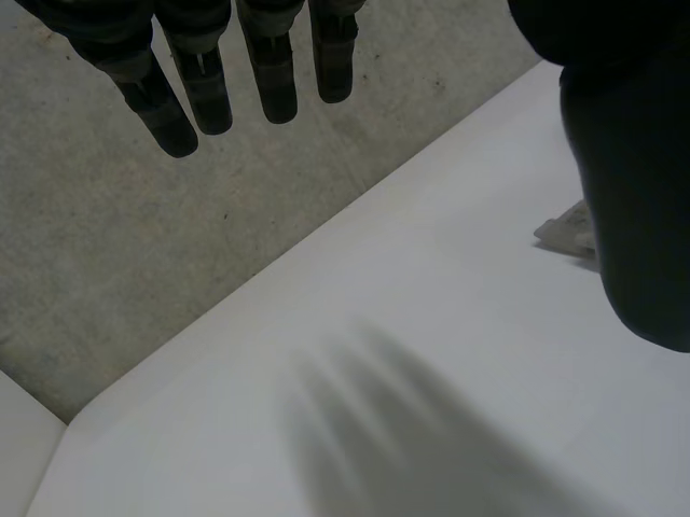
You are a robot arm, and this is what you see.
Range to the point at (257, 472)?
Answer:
10.5 inches.
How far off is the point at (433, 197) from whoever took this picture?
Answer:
19.4 inches.
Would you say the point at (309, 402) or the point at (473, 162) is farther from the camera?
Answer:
The point at (473, 162).
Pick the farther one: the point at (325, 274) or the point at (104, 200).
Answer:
The point at (104, 200).
